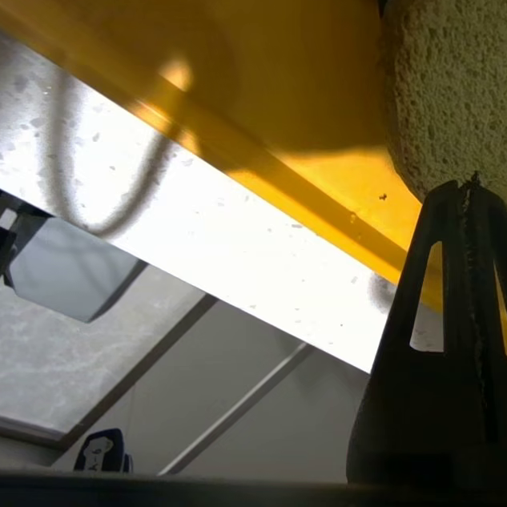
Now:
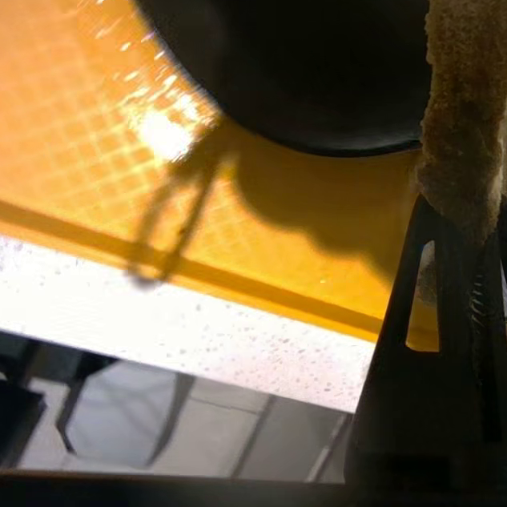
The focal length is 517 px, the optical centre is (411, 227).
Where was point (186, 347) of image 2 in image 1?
[321, 316]
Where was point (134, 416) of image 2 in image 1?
[89, 268]
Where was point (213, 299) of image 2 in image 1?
[375, 275]
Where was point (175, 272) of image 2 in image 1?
[364, 244]
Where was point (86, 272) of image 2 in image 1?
[255, 211]
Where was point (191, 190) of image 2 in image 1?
hidden
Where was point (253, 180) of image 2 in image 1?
hidden
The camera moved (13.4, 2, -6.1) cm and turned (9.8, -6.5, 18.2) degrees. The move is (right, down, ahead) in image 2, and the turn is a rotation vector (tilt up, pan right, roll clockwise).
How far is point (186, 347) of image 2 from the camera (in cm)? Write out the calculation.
Match in image 1: (321, 316)
Lens distortion: small
Corrected for the turn = (321, 316) rotated by (-9.8, 6.5, -18.2) degrees = (424, 424)
Disparity in x = 424 − 186 = 238 px
Pixels from centre = 424 − 411 = 13 px
Depth = (focal length × move right − pixels from centre × move ahead) / disparity = (517 × 13.4 − 13 × (-6.1)) / 238 = (6927.8 − (-79.3)) / 238 = 7007.1 / 238 = 29.4 cm
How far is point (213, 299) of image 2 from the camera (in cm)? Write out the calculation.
Match in image 1: (375, 275)
Lens distortion: small
Corrected for the turn = (375, 275) rotated by (-9.8, 6.5, -18.2) degrees = (464, 365)
Disparity in x = 464 − 213 = 251 px
Pixels from centre = 464 − 411 = 53 px
Depth = (focal length × move right − pixels from centre × move ahead) / disparity = (517 × 13.4 − 53 × (-6.1)) / 251 = (6927.8 − (-323.3)) / 251 = 7251.1 / 251 = 28.9 cm
